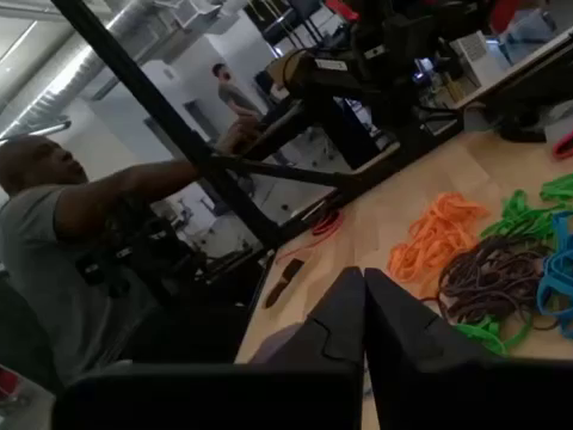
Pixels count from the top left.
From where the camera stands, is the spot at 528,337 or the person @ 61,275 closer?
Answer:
the spot at 528,337
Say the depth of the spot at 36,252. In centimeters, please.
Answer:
roughly 82.1 cm
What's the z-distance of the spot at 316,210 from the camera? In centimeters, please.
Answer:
roughly 79.9 cm
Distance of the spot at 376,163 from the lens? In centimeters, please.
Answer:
roughly 76.0 cm
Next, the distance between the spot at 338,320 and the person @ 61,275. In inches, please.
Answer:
roughly 35.3 in
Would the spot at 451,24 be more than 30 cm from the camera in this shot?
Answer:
yes
